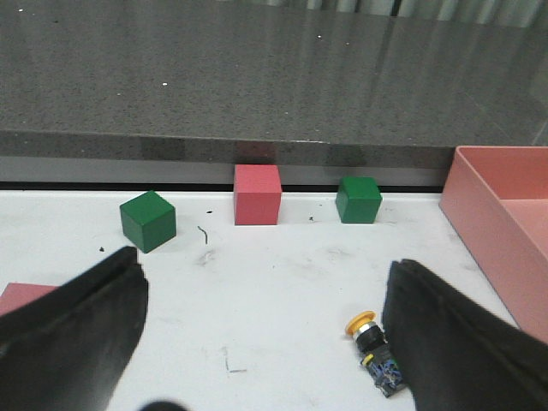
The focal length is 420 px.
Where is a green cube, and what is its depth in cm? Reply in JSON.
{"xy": [149, 224], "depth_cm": 50.0}
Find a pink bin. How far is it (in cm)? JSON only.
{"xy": [493, 203], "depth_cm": 52.2}
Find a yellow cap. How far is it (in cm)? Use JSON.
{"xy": [366, 317], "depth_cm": 44.5}
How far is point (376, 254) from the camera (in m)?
0.562
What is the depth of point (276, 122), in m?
0.616
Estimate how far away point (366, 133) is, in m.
0.618
